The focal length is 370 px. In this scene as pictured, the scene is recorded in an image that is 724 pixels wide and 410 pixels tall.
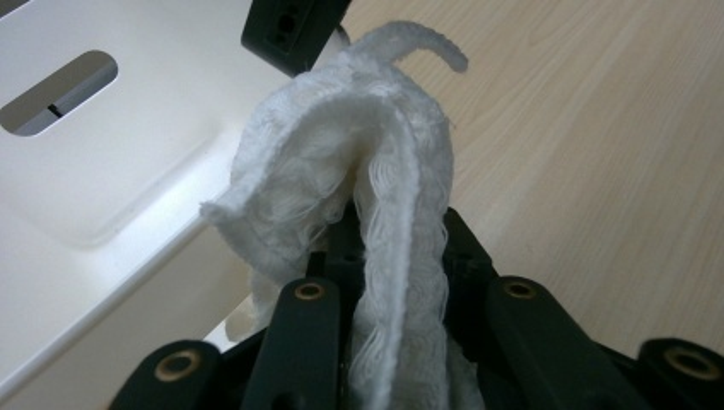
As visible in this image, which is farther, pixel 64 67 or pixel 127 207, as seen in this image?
pixel 127 207

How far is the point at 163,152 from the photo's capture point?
0.954 feet

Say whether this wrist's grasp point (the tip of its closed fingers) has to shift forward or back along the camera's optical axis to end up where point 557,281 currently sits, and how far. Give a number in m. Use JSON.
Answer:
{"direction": "forward", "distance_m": 0.085}

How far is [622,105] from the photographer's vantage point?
0.820ft

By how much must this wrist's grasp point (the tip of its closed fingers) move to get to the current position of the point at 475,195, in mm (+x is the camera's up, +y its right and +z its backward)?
(14, 64, -127)

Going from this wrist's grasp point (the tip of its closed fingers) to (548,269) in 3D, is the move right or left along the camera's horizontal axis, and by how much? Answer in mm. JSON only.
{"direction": "right", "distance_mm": 93}

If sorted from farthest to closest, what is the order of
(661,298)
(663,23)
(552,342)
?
(663,23)
(661,298)
(552,342)

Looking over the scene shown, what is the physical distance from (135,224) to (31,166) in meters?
0.074

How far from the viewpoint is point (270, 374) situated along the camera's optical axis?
2.06 inches

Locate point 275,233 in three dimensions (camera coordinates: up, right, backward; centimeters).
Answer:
(-0.7, -2.1, -9.0)

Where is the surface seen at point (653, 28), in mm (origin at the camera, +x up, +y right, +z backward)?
(136, 223, -282)

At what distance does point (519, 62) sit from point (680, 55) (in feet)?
0.346

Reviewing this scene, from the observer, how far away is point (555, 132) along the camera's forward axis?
0.827ft

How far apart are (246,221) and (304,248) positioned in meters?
0.017

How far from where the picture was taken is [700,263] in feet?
0.606

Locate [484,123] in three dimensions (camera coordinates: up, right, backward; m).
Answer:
(0.060, 0.090, -0.273)

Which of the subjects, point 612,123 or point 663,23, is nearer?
point 612,123

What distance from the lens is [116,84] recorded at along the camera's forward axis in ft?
0.854

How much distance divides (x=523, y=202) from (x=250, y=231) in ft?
0.624

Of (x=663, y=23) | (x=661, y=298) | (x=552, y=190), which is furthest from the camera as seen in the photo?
(x=663, y=23)

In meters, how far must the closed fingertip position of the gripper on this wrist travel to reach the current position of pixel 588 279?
0.140

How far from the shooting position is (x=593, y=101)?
0.847ft

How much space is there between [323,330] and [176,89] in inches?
10.87

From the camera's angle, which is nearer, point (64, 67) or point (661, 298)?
point (661, 298)

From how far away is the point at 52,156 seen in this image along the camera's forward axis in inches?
10.07

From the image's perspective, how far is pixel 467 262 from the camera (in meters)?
0.080

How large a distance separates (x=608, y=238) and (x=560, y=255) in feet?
0.090
